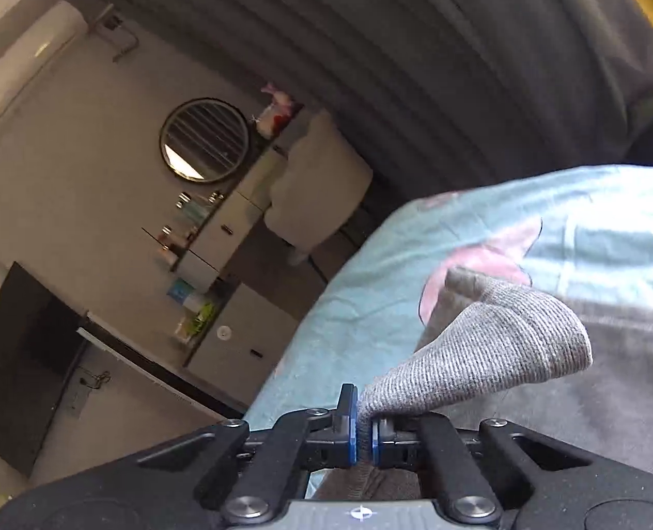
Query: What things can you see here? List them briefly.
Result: Gripper, grey fabric, bed, mirror, dressing table, chair, curtain, dark screen
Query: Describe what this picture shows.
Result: A black gripper pinches a piece of grey fabric over a bed with a light blue patterned cover, with a dressing table, round mirror and chair in the tilted background.
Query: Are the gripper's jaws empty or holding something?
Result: The jaws are closed on a piece of grey fabric.
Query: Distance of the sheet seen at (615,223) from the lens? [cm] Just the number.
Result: 24.2
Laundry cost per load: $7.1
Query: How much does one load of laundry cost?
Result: One load of laundry costs $7.1.
